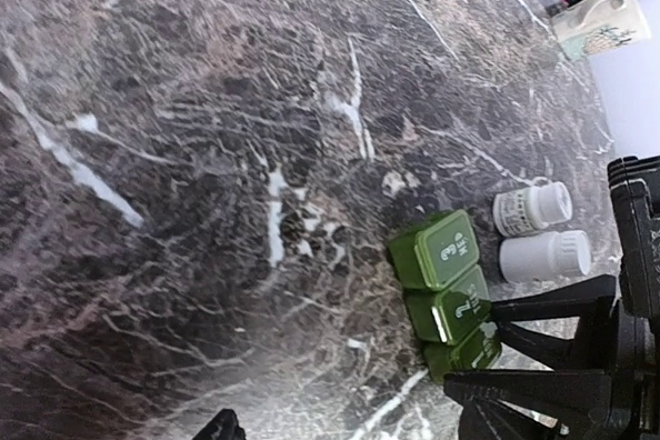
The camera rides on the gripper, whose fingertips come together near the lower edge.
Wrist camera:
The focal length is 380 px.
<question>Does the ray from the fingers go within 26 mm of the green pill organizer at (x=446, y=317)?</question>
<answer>No.</answer>
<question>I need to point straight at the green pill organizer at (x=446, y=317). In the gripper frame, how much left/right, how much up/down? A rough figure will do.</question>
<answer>4 cm to the right, 2 cm down.</answer>
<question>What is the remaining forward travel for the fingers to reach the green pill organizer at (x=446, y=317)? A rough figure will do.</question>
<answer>8 cm.</answer>
